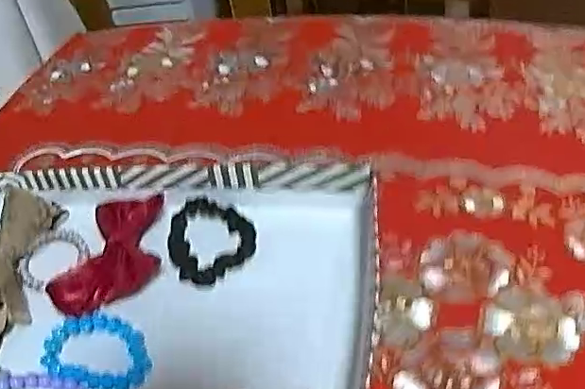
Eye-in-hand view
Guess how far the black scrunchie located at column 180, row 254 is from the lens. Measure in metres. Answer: The depth is 0.383 m.
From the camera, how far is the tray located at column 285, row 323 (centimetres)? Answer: I'd estimate 33.9 cm.
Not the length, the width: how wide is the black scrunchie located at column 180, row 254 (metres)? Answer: I'd estimate 0.057 m.
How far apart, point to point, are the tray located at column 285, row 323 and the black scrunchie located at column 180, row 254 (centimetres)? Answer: approx 9.0 cm
